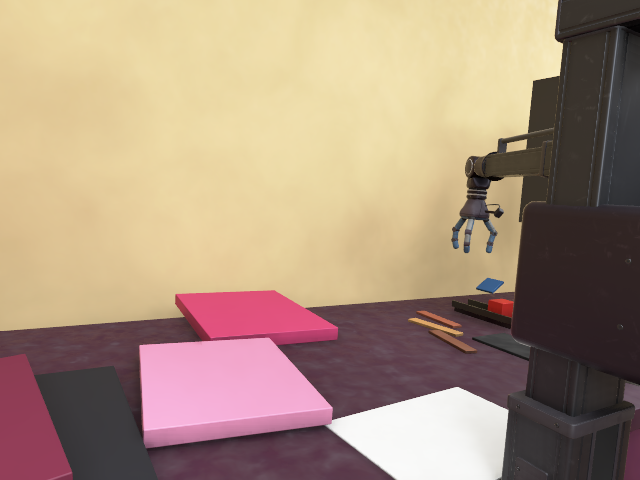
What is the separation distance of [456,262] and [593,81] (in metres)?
1.582

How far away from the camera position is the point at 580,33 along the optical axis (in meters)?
0.500

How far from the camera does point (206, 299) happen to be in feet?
4.312

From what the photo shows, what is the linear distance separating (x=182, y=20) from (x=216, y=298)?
79.3cm

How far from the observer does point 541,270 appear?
53.5cm

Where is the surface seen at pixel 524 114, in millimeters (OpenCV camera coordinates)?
(908, -557, 2129)

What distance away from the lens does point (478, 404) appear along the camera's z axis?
80.3 cm

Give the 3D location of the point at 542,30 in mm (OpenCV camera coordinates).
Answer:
(986, -928, 2125)

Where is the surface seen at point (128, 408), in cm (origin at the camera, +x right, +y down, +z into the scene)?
(-27.3, 24.0, 68.3)

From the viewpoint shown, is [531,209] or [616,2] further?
[531,209]

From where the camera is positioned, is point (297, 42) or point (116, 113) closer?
point (116, 113)

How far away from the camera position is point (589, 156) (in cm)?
49.4

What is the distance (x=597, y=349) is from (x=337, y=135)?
4.226 ft

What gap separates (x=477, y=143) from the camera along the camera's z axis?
2.004m

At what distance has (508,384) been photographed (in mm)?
912

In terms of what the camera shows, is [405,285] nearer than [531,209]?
No

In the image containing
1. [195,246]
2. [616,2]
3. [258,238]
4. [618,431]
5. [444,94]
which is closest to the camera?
[616,2]

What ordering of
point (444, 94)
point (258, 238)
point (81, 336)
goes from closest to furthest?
point (81, 336)
point (258, 238)
point (444, 94)

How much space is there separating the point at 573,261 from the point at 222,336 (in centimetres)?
70.6

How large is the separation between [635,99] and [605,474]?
41.0cm

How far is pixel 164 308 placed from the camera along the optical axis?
1.429 metres

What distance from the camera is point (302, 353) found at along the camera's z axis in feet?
3.326

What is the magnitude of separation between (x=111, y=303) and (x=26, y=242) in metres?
0.268
